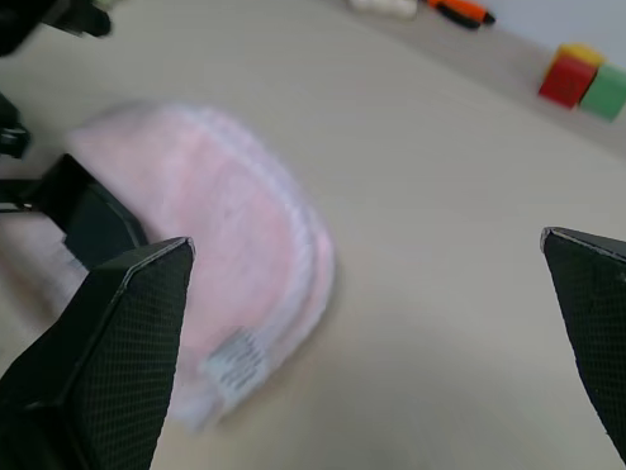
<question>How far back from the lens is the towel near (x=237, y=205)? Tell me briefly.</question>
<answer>Depth: 9.0 inches.</answer>
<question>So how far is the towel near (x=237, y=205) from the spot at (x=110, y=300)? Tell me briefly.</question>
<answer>Estimated: 6.3 inches.</answer>
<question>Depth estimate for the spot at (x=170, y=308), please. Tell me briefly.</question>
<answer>The spot at (x=170, y=308) sits about 3.5 inches away.</answer>
